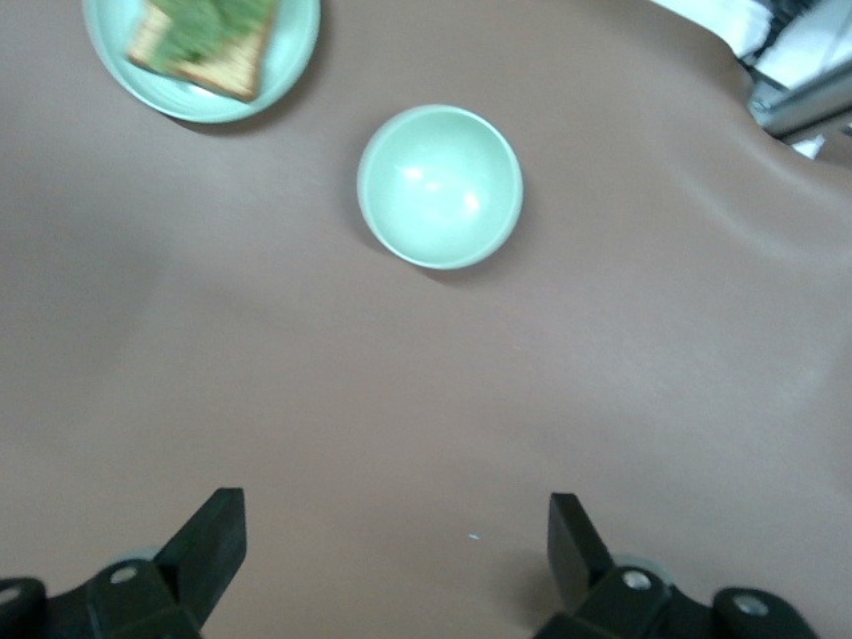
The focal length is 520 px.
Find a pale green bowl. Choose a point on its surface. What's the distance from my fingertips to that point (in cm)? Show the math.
Where the fingertips would meet: pixel (397, 520), depth ≈ 16.4 cm
Pale green bowl: pixel (439, 187), depth ≈ 48.2 cm
Ahead = object depth − fingertip depth = 48.2 − 16.4 = 31.8 cm
Right of the fingertips ≈ 1.9 cm
Down from the fingertips ≈ -19.1 cm
Total distance = √(ahead² + right² + down²) = √(31.8² + 1.9² + (-19.1)²) = 37.1 cm
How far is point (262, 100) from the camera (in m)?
0.460
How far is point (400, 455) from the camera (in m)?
0.504
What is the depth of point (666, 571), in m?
0.518
